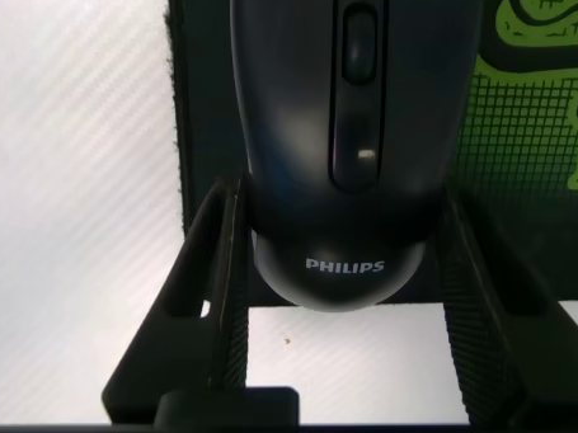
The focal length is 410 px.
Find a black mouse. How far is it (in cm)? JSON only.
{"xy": [355, 45], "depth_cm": 8.7}
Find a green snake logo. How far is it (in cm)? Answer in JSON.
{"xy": [555, 37], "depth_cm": 14.7}
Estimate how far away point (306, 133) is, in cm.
9.3
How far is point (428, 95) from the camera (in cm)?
9.2
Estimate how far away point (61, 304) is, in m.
0.172
